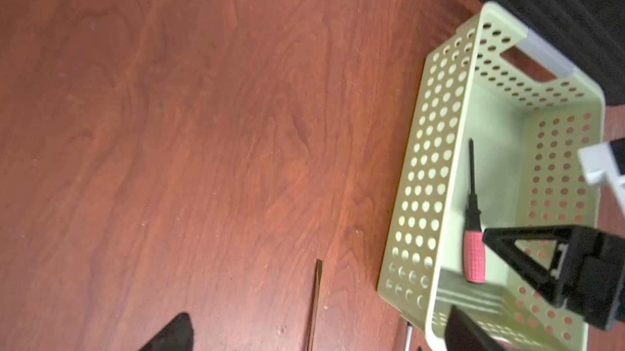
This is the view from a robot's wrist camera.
Under 7 inches from my fingertips to the screwdriver at (474, 253)? (yes/no)

No.

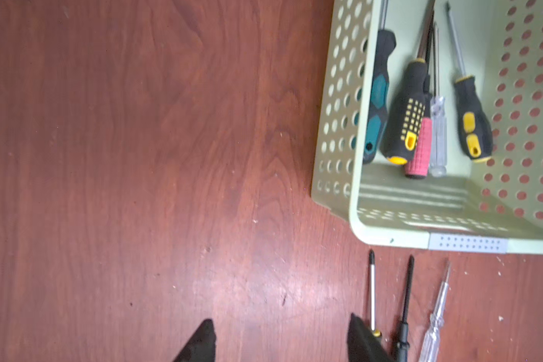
Under 23 inches from my fingertips to the yellow-patched screwdriver at (474, 127)? (yes/no)

Yes.

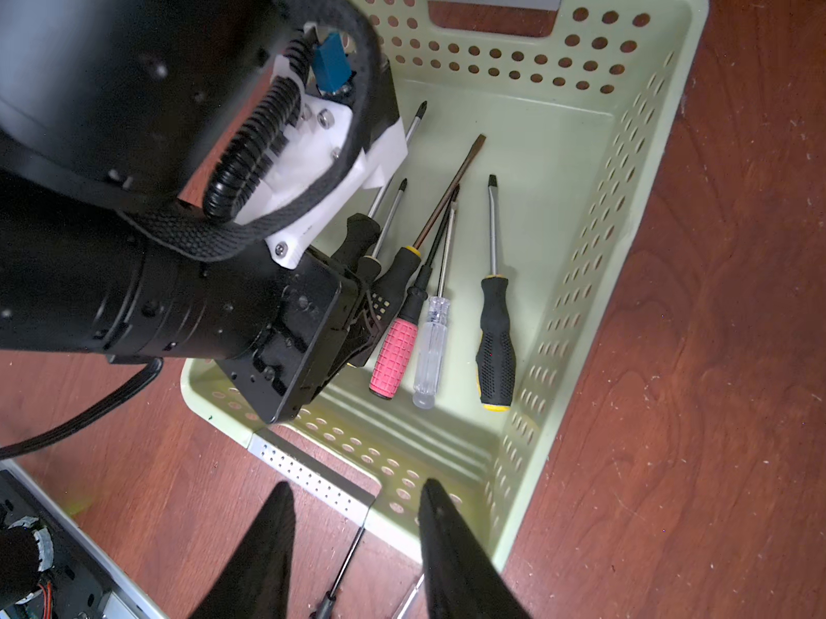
Under 10 inches from my fingertips to the screwdriver at (495, 357)? (yes/no)

Yes.

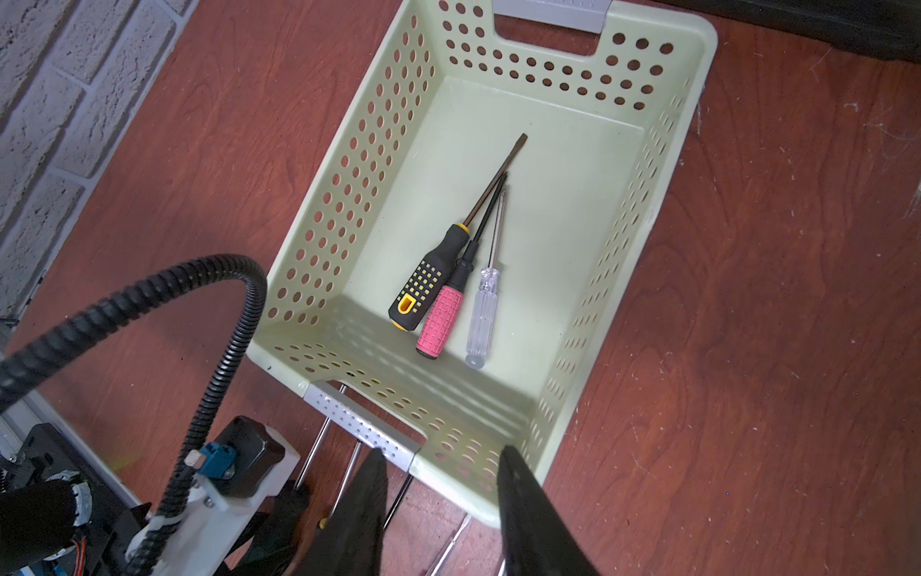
Under 14 inches from my fingertips to the screwdriver at (414, 301)? (yes/no)

Yes.

